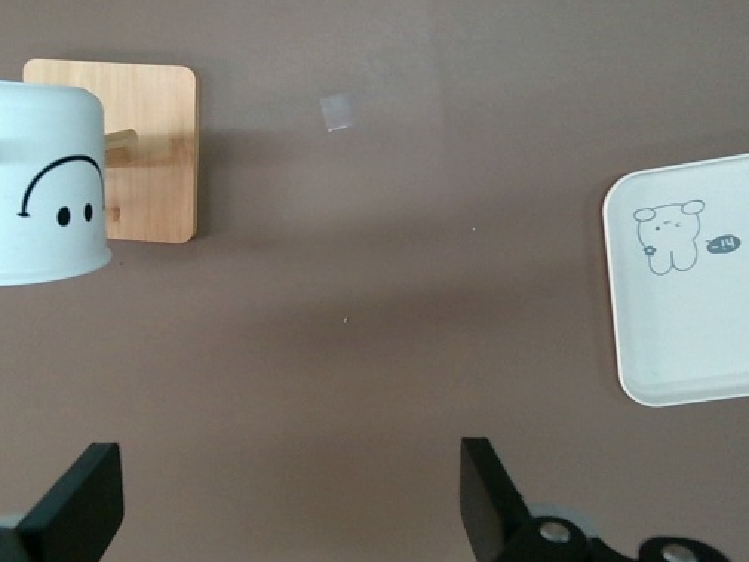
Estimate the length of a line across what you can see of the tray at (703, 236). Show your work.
Actual size ≈ 21.9 cm
Edges: (699, 162), (722, 398)
Size in the image = √((722 − 699)² + (398 − 162)²) = 237 px
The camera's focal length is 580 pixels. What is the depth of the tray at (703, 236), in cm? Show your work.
Distance from the camera = focal length × actual size / size in the image = 580 × 21.9 / 237 = 53.6 cm
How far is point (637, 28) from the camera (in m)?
0.48
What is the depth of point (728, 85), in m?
0.48
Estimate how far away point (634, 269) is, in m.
0.51
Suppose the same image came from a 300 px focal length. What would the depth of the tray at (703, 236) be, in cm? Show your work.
Distance from the camera = focal length × actual size / size in the image = 300 × 21.9 / 237 = 27.7 cm
